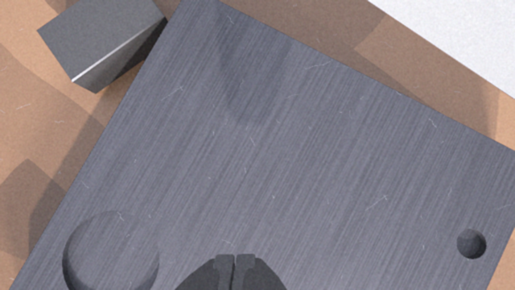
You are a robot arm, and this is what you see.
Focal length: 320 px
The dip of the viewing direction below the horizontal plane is 83 deg.
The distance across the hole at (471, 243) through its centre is 1.5 centimetres.
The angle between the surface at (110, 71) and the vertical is 0 deg.
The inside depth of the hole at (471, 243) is 0.5 centimetres.
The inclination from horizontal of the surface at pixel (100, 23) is 0 deg.
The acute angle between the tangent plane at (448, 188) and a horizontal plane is 0 deg.
